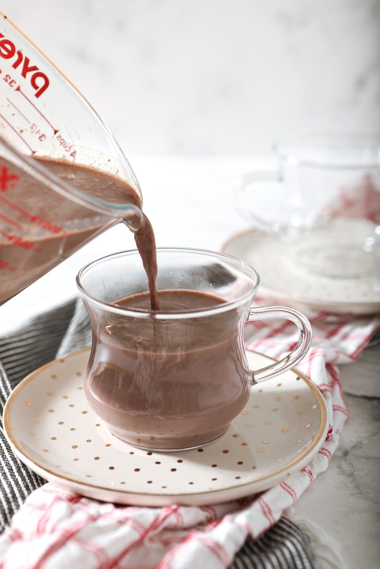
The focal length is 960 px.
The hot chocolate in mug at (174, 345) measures 95mm across.
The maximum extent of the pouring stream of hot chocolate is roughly 47mm.
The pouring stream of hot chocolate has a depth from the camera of 476mm.
